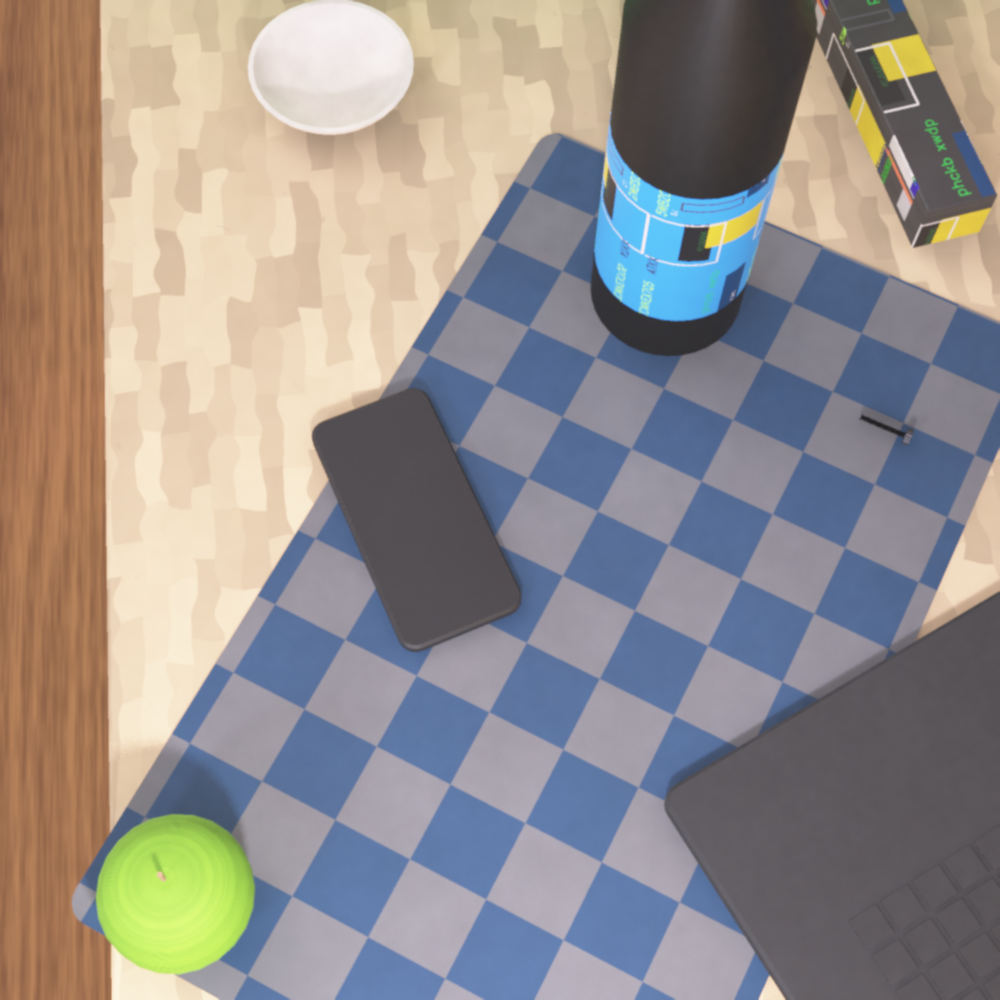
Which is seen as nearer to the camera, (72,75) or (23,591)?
(23,591)

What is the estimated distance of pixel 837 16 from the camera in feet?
3.25

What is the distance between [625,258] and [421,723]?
26.5 cm

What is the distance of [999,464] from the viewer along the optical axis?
0.91 metres

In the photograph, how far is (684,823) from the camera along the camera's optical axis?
81.5 cm

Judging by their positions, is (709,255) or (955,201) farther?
(955,201)

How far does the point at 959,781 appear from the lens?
2.707 ft

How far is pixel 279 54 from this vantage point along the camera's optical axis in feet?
3.30

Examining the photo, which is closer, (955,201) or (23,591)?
(955,201)

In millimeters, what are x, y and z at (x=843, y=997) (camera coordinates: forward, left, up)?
(782, -163, -236)

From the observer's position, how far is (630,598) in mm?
876

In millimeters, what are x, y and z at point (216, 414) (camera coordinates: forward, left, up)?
(919, 158, 48)

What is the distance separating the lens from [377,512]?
0.89 metres

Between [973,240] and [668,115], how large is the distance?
305 mm

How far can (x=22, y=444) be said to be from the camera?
1.76 meters

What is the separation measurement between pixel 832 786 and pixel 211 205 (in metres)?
0.49

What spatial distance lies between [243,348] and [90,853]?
813 mm
